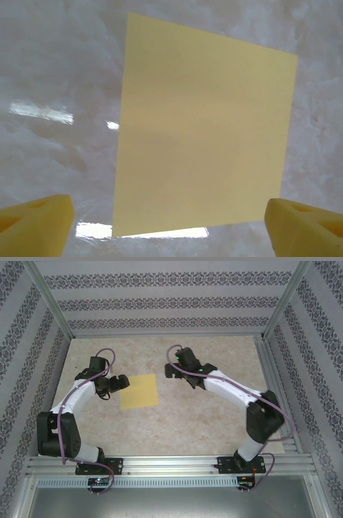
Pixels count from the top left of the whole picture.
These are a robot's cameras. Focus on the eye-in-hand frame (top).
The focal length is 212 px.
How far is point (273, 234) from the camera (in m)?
0.088
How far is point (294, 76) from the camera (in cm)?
23.6
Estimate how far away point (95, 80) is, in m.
0.165
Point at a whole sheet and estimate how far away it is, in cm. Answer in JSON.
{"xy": [206, 139], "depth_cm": 20.5}
